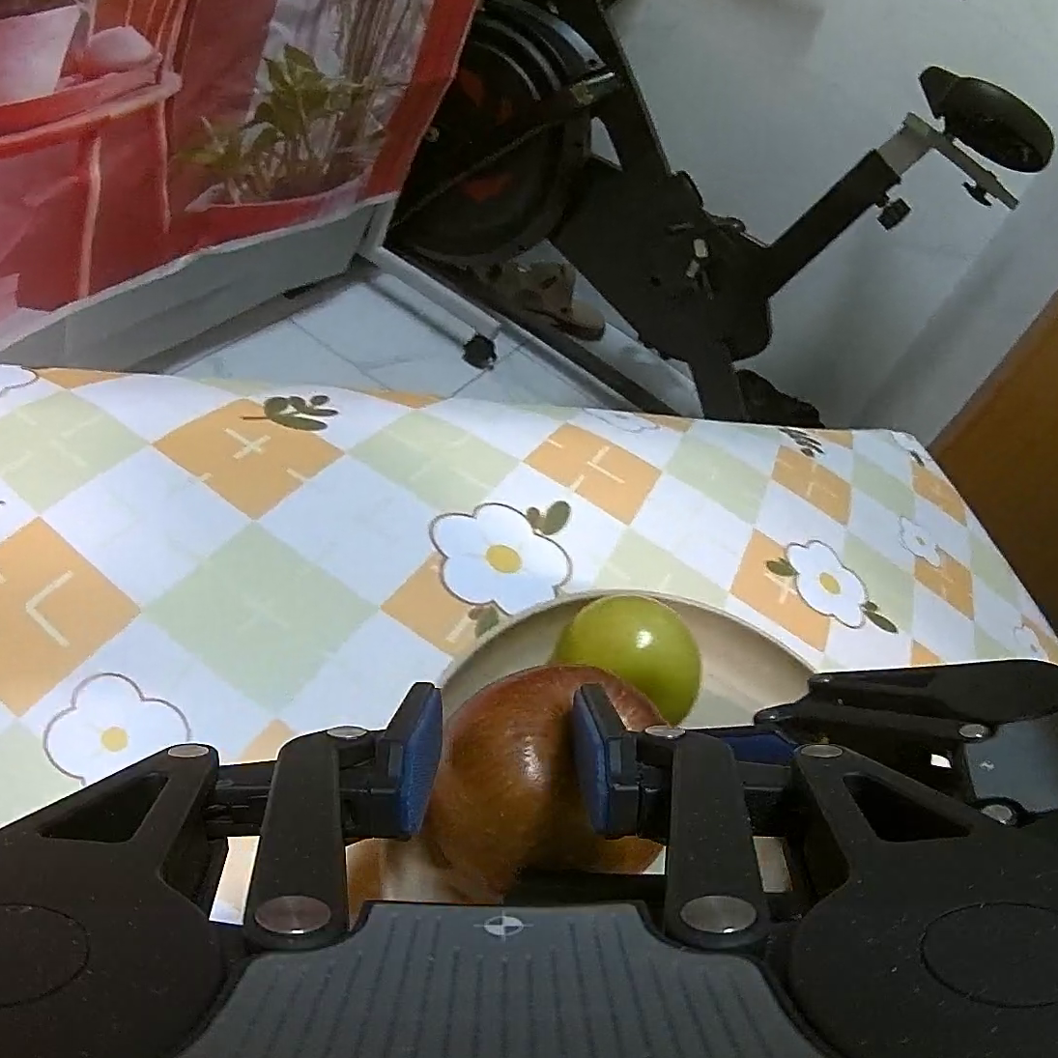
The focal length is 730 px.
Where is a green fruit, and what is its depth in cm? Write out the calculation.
Location: (635, 639)
Opposite edges: (575, 615), (700, 681)
Span in pixels = sqrt((700 - 575)^2 + (681 - 615)^2) = 141 px
Actual span: about 4.4 cm
Depth = focal length * actual span / span in pixels = 730 * 4.4 / 141 = 22.8 cm
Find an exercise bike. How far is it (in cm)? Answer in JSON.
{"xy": [506, 177], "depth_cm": 110.5}
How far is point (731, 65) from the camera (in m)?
1.060
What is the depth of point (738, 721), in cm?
25.5
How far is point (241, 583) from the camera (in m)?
0.230
